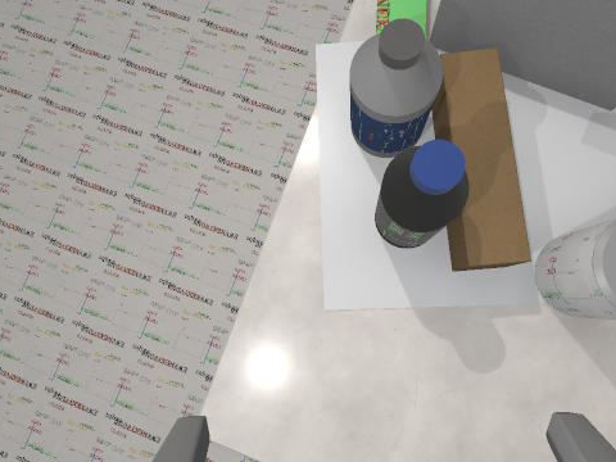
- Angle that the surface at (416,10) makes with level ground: 0 deg
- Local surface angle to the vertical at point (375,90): 37 deg
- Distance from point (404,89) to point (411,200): 0.089 metres
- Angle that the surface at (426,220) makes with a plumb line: 26 deg
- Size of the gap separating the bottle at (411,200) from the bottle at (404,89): 0.030 metres
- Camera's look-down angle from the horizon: 80 deg
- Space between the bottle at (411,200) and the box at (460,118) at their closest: 0.006 metres
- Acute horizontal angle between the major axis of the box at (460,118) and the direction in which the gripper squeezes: 86 deg
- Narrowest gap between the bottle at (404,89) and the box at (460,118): 0.009 metres
